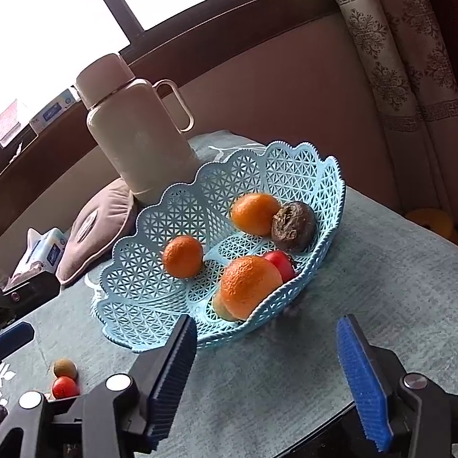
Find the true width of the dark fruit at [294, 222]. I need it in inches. 1.4 in
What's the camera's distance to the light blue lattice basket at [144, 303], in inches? 10.1 in
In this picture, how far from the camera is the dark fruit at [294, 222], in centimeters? 23.2 cm
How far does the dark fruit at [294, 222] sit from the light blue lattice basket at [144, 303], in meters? 0.146 m
